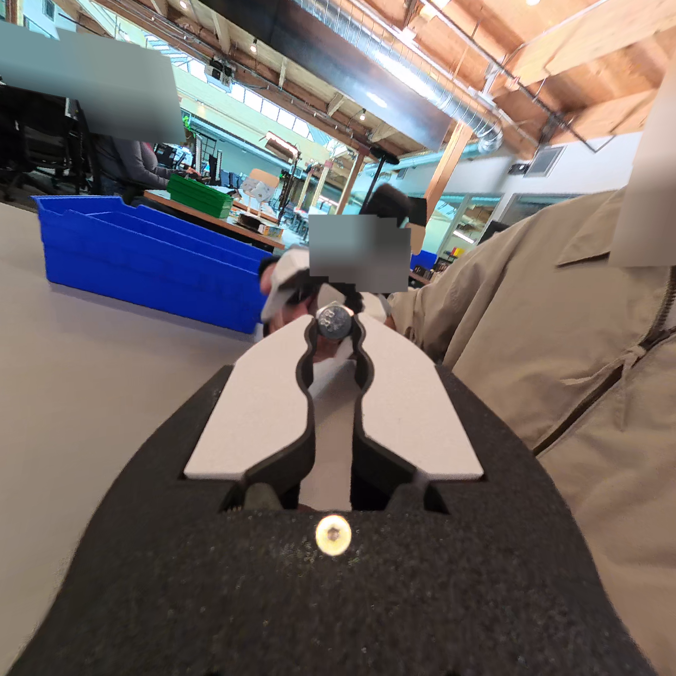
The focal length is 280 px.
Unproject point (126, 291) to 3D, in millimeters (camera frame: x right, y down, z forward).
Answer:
(-292, -64, 392)

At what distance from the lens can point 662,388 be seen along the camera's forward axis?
233mm

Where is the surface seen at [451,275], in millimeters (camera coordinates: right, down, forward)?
(188, -103, 469)

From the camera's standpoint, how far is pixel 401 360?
0.10 meters

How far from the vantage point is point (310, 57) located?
129.66 inches

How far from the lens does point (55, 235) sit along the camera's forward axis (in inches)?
13.44

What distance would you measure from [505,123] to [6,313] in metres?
5.07

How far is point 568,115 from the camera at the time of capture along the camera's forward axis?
11.861 feet

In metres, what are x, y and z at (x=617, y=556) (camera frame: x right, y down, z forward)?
(0.216, 0.169, 0.220)

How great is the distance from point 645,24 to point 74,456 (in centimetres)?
385.6

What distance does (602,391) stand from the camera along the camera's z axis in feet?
0.87

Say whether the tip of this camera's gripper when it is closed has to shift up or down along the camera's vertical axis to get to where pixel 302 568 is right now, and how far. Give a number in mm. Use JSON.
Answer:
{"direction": "down", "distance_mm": 46}

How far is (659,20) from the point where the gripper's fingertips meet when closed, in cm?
366.2

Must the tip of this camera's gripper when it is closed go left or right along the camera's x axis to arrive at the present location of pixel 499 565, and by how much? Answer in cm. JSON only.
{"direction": "right", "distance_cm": 2.7}

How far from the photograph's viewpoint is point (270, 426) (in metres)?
0.07

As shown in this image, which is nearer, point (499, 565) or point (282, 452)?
point (499, 565)

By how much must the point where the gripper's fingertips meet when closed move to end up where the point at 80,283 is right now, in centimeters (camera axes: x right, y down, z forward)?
(-34.2, -6.3, 23.4)

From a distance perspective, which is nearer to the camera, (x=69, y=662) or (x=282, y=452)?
(x=69, y=662)

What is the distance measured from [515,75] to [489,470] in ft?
15.03

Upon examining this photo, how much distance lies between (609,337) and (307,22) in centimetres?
449.7

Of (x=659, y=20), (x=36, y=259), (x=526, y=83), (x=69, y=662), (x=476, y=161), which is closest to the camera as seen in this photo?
(x=69, y=662)

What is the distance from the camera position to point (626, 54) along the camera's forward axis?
2628 mm

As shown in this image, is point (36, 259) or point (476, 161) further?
point (476, 161)

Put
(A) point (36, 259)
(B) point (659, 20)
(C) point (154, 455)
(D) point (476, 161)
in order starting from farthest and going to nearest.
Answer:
(D) point (476, 161) > (B) point (659, 20) > (A) point (36, 259) > (C) point (154, 455)

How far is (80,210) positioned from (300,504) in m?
0.50

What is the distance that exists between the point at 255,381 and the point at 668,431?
1.052 ft

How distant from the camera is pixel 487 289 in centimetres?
40.4
